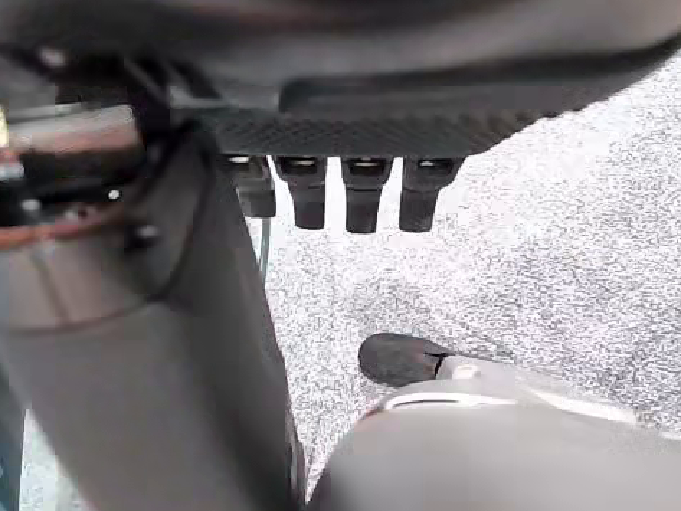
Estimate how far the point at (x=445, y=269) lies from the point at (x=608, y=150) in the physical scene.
9.9 inches
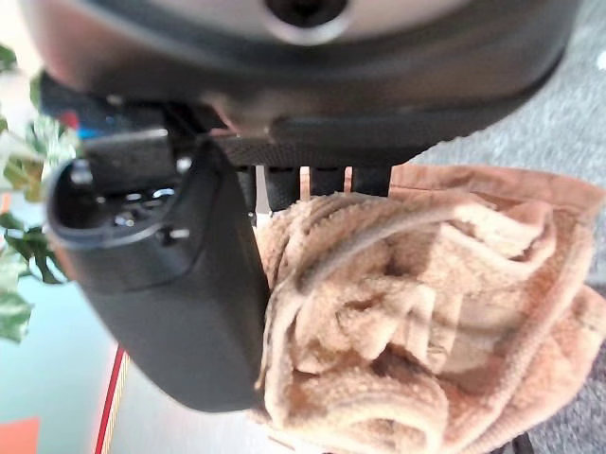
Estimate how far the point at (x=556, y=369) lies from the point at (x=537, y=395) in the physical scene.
0.4 inches
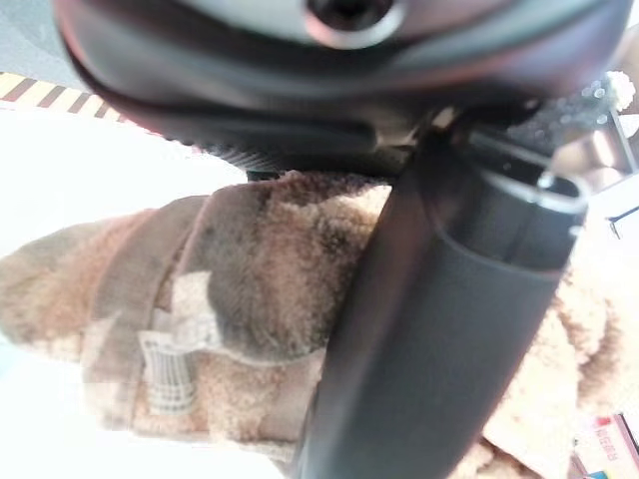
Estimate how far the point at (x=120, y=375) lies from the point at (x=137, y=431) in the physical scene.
0.6 inches
